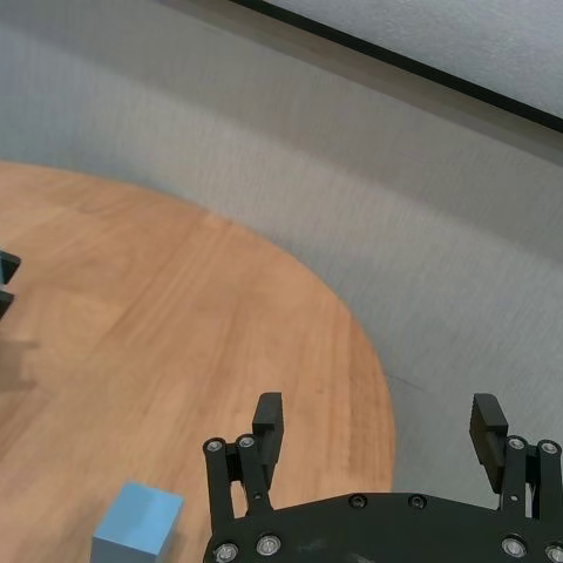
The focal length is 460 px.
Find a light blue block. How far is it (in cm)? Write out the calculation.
Pixel: (134, 533)
Opposite edges: (103, 518), (169, 540)
Span in pixels = sqrt((169 - 103)^2 + (540 - 518)^2) = 70 px
True span: about 3.2 cm
Distance = focal length * true span / span in pixels = 460 * 3.2 / 70 = 21.0 cm
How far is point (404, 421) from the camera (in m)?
0.648
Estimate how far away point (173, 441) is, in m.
0.292
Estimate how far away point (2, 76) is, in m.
0.600
